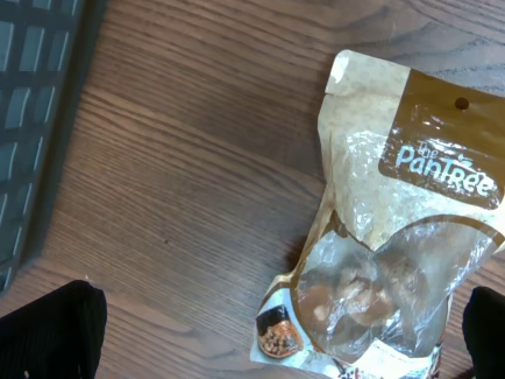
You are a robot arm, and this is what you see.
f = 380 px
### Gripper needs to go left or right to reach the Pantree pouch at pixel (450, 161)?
It's right for the Pantree pouch at pixel (450, 161).

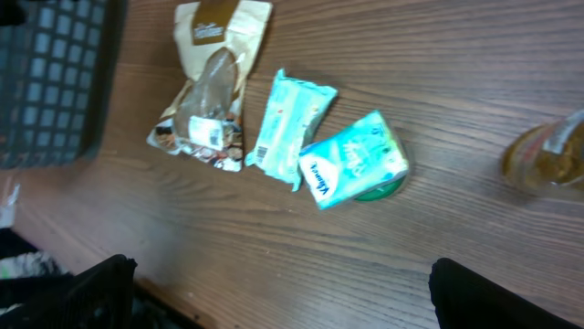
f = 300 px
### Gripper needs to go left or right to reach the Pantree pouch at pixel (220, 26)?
It's left for the Pantree pouch at pixel (220, 26).

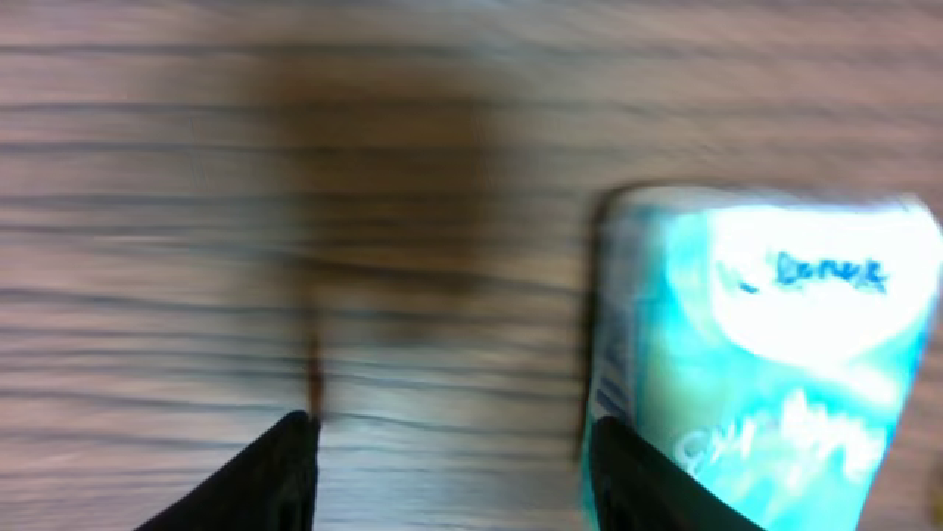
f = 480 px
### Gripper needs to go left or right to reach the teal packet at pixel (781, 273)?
It's right for the teal packet at pixel (781, 273).

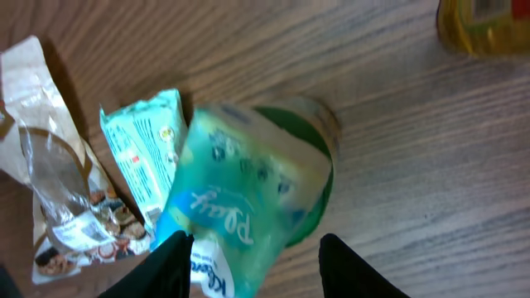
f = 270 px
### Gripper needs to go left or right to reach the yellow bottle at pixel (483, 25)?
It's right for the yellow bottle at pixel (483, 25).

